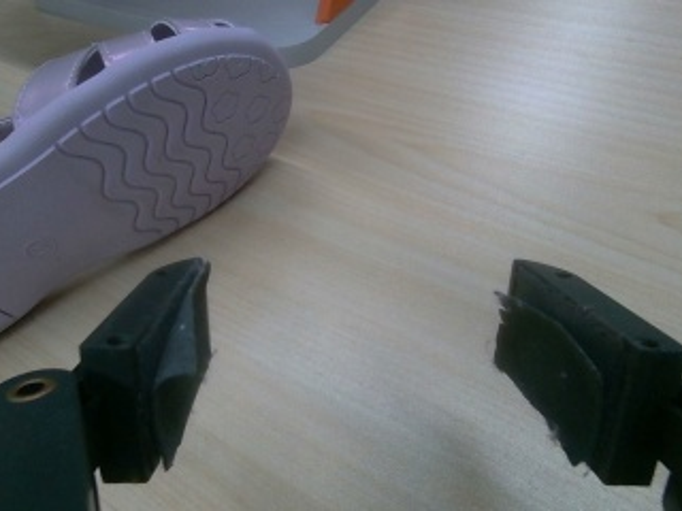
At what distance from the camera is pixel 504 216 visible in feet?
0.57

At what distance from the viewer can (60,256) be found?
14.2 cm

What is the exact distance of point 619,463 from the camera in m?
0.07

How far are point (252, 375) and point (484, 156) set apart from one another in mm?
127

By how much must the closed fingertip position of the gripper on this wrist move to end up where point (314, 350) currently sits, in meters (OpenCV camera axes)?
(-0.010, 0.023, 0.033)

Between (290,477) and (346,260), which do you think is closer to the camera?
(290,477)

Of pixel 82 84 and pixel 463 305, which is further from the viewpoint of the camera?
pixel 463 305

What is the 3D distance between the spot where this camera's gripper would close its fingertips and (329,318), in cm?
4.2

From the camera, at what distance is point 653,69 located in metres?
0.22

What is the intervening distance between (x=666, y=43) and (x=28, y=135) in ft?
0.90

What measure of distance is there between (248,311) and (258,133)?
6.6 cm

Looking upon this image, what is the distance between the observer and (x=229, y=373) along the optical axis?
14.2cm

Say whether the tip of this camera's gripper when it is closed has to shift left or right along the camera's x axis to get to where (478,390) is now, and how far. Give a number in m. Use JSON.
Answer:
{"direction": "right", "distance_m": 0.037}

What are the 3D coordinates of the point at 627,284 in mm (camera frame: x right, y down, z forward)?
(91, 9, 153)

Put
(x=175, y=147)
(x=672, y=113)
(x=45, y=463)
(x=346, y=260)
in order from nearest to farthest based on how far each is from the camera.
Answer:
(x=45, y=463), (x=175, y=147), (x=346, y=260), (x=672, y=113)

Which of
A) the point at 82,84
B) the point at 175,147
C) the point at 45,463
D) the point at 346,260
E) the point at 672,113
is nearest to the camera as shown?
the point at 45,463

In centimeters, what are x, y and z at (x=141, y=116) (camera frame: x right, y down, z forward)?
(-5.6, -3.9, 12.7)

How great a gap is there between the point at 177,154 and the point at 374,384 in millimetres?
94

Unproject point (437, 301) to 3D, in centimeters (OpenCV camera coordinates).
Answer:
(3.1, 1.5, 15.4)

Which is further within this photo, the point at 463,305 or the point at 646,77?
the point at 646,77

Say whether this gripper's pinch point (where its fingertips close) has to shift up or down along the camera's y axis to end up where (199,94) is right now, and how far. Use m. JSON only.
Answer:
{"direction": "up", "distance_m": 0.055}

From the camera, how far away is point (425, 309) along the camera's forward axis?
0.15m

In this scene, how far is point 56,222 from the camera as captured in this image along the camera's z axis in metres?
0.13

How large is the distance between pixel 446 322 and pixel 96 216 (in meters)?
0.12

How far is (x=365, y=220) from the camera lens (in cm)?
17.7

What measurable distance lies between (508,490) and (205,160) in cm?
13.3

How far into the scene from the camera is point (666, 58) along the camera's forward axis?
225 mm
